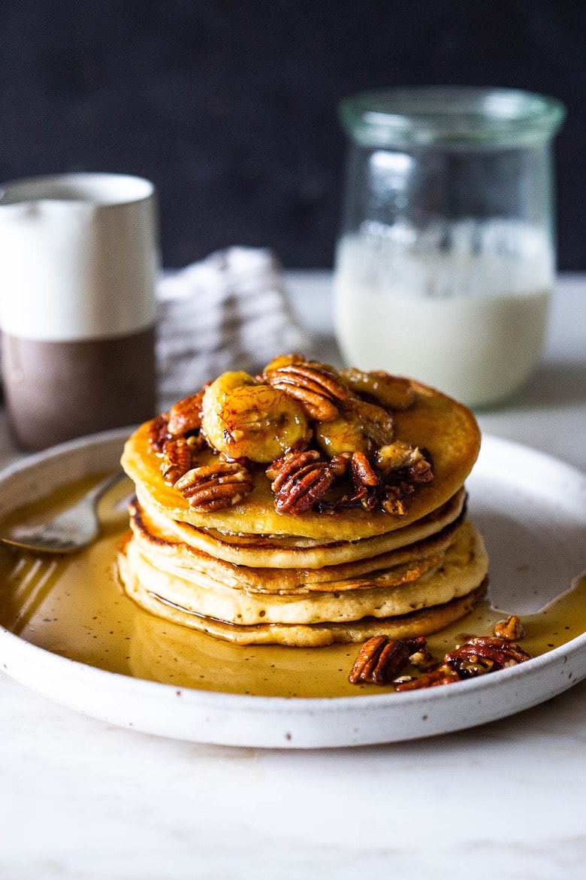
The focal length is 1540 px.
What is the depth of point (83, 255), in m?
0.64
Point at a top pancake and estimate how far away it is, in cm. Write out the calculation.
Pixel: (341, 524)
Edge pixels: (154, 506), (475, 456)
Size in the image = √((475 - 154)² + (506 - 456)²) = 325 px
Physical size ≈ 10.4 cm
Depth = focal length × physical size / size in the image = 1540 × 10.4 / 325 = 49.3 cm
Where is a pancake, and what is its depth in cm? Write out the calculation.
Pixel: (290, 630)
Edge pixels: (126, 590), (461, 617)
Size in the image = √((461 - 126)² + (617 - 590)²) = 336 px
Physical size ≈ 10.7 cm
Depth = focal length × physical size / size in the image = 1540 × 10.7 / 336 = 49.0 cm
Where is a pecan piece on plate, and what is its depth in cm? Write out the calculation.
Pixel: (484, 656)
Edge pixels: (445, 662), (529, 653)
Size in the image = √((529 - 445)² + (662 - 653)²) = 84 px
Physical size ≈ 2.6 cm
Depth = focal length × physical size / size in the image = 1540 × 2.6 / 84 = 47.7 cm
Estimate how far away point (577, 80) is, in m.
0.99
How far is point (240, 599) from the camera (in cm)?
48.9
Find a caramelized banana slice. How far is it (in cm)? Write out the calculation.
Pixel: (250, 418)
Edge pixels: (202, 402), (303, 438)
Size in the image = √((303 - 202)² + (438 - 402)²) = 107 px
Physical size ≈ 3.4 cm
Depth = focal length × physical size / size in the image = 1540 × 3.4 / 107 = 48.9 cm
